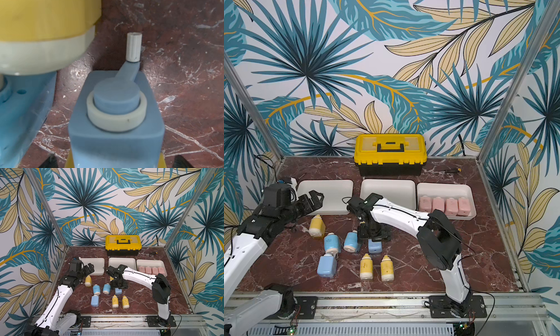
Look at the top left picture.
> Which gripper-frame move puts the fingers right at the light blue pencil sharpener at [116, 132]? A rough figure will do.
1 mm right; 35 mm up; 9 mm back
